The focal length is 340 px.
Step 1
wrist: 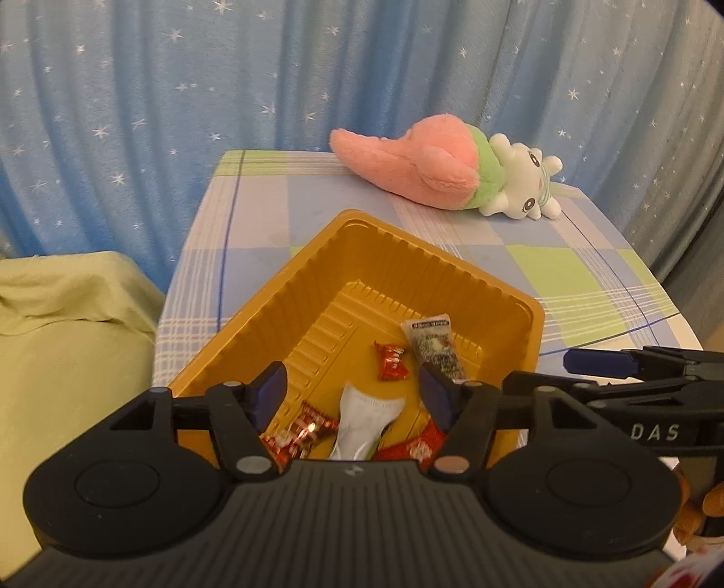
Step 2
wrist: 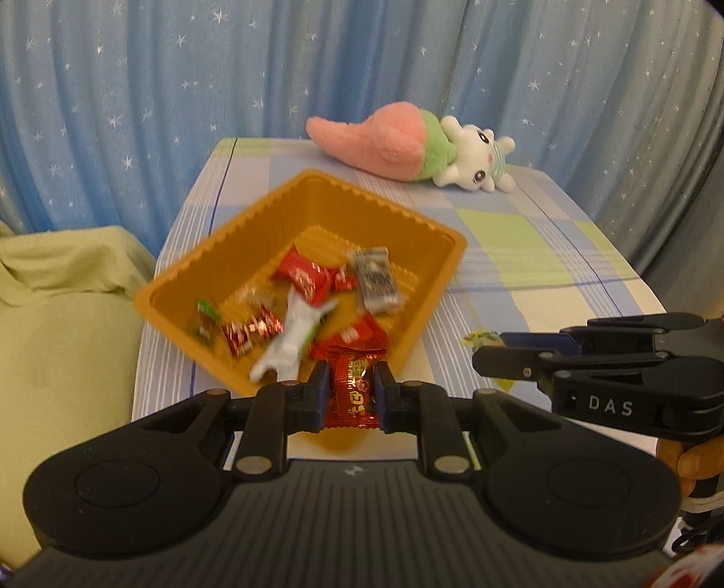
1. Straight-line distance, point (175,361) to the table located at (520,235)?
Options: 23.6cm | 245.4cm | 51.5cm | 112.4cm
51.5cm
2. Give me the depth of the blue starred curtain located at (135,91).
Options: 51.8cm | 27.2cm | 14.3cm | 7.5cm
51.8cm
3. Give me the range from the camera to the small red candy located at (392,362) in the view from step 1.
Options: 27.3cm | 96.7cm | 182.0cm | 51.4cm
27.3cm
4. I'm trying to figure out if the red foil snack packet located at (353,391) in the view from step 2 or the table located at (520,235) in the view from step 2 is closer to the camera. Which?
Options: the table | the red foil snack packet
the red foil snack packet
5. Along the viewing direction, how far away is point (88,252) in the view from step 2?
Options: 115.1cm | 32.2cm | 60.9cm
60.9cm
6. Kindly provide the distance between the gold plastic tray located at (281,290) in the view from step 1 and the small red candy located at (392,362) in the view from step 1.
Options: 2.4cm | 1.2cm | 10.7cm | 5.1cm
10.7cm
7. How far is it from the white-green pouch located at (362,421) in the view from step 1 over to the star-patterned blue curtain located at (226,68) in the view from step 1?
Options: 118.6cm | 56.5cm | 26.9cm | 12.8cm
56.5cm
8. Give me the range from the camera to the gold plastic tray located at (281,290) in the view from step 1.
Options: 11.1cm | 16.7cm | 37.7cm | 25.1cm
25.1cm
